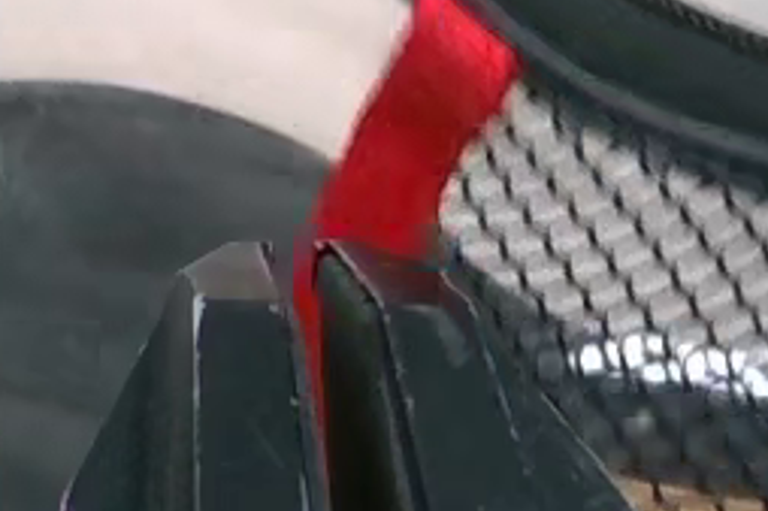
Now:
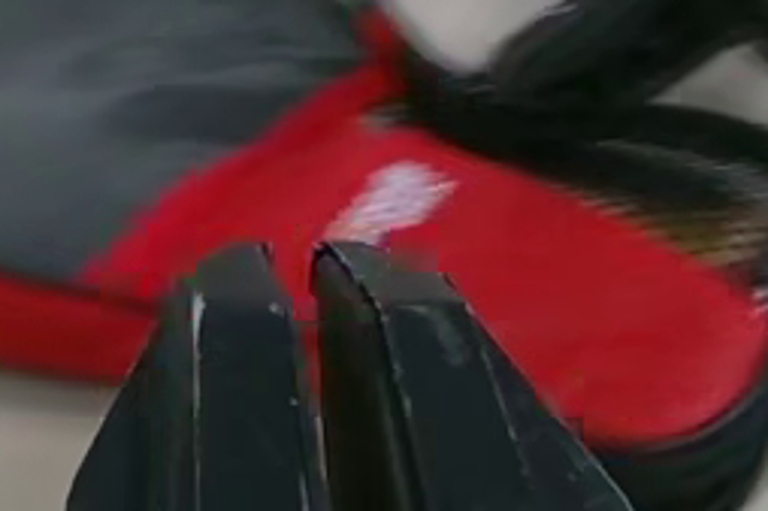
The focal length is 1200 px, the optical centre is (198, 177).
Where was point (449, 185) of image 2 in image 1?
out of view
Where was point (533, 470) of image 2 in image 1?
on the gripper
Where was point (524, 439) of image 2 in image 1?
on the gripper
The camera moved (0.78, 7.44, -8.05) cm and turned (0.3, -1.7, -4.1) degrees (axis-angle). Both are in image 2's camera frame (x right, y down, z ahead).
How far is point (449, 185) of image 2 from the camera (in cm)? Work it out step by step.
In image 1: out of view, so can't triangulate
Depth by eye ~ 27.8 cm
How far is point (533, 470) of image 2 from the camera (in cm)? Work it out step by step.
In image 1: it moves with the camera, so can't triangulate
Depth by eye ~ 6.9 cm
